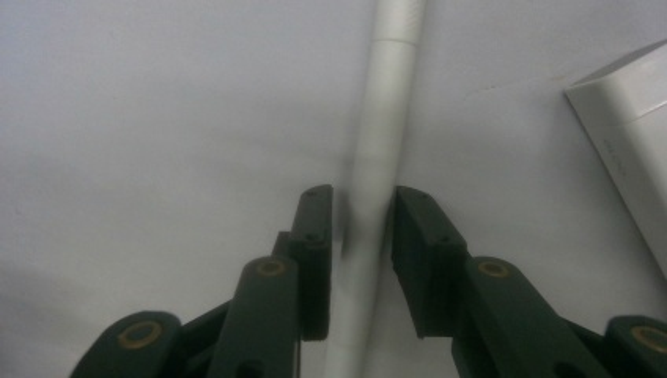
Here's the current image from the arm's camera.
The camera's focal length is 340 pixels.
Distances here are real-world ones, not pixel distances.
Checking: how far is the spot at column 346, row 107 from the spot at column 545, row 51? No need to be exact.
Going straight from the spot at column 346, row 107 to the spot at column 545, row 51 covers 6 centimeters.

Depth to the pen located at column 386, row 117, please. No need to be exact.
The camera is separated from the pen located at column 386, row 117 by 10 centimeters.

What depth would a depth sensor at the camera report for the spot at column 216, row 84? No need to be exact.
From the viewpoint of this photo, the spot at column 216, row 84 is 11 centimeters away.

